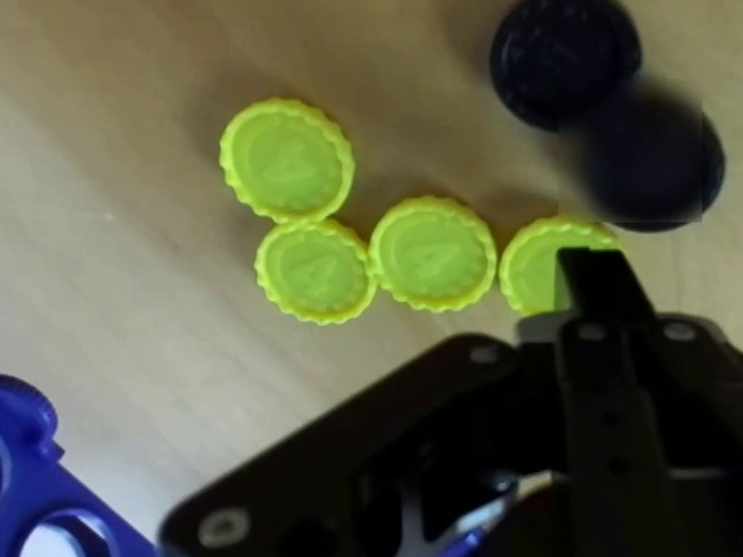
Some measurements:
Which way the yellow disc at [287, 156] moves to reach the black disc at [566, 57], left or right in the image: right.
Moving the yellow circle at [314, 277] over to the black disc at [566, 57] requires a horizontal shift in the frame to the right.
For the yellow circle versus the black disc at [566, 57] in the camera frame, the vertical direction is down.
